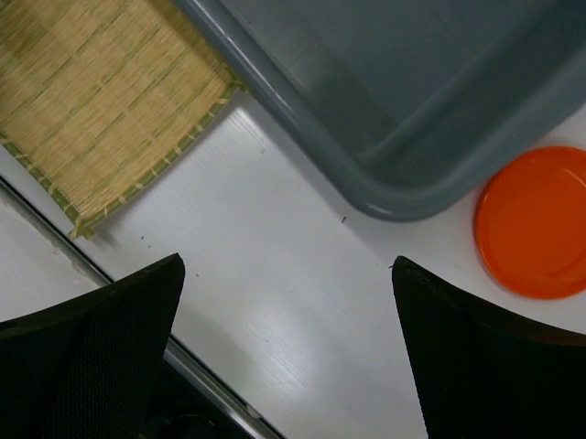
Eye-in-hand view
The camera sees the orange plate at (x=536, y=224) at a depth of 36cm.
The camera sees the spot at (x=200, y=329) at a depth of 37cm.
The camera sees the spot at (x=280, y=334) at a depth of 37cm.
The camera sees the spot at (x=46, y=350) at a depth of 7cm.
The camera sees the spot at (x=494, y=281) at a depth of 37cm.
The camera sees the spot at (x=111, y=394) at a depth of 9cm.
